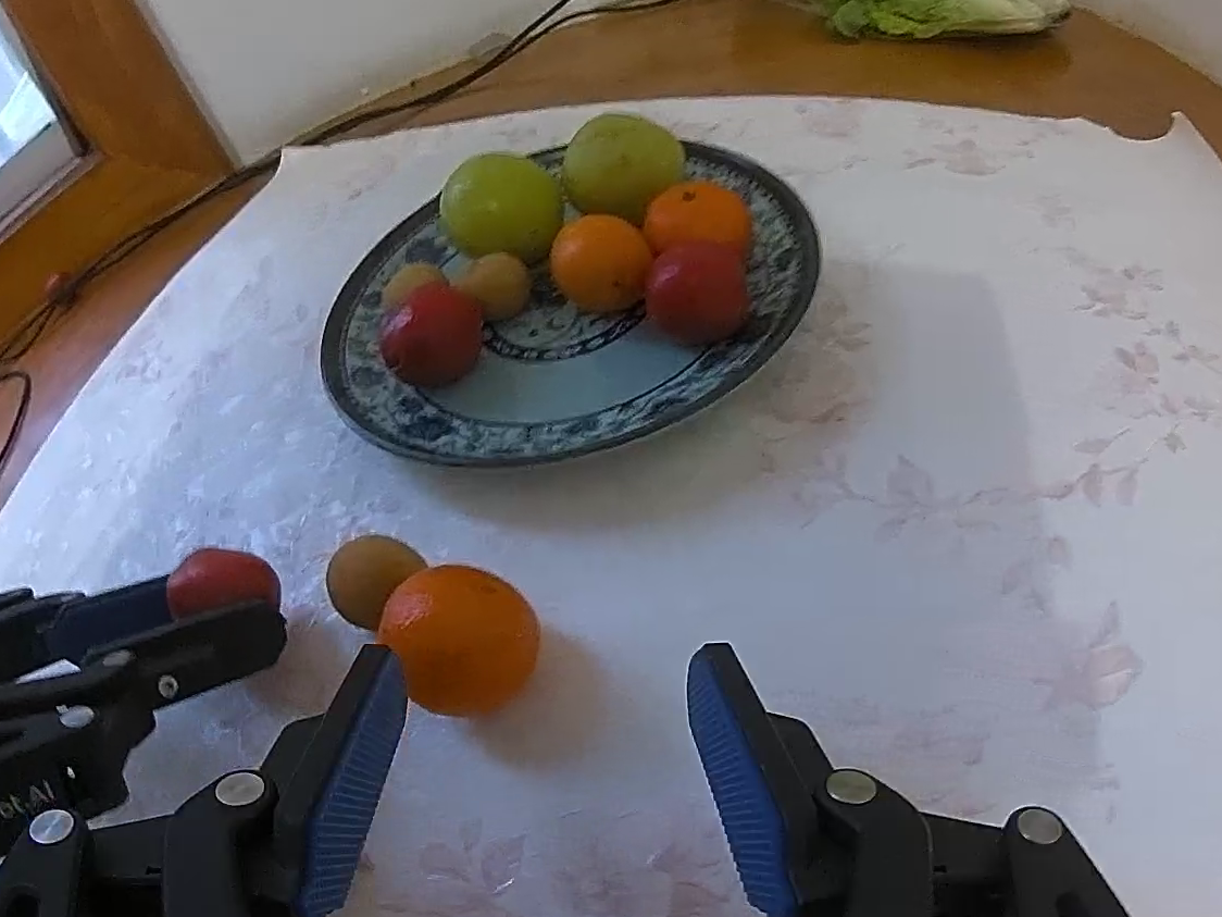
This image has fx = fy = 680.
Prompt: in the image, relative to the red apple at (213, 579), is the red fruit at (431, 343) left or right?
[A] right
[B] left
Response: A

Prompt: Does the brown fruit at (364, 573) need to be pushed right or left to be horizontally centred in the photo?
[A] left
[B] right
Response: B

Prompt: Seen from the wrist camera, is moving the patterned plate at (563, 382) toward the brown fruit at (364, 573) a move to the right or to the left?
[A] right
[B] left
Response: B

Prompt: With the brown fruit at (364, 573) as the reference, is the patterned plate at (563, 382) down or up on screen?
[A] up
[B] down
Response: A

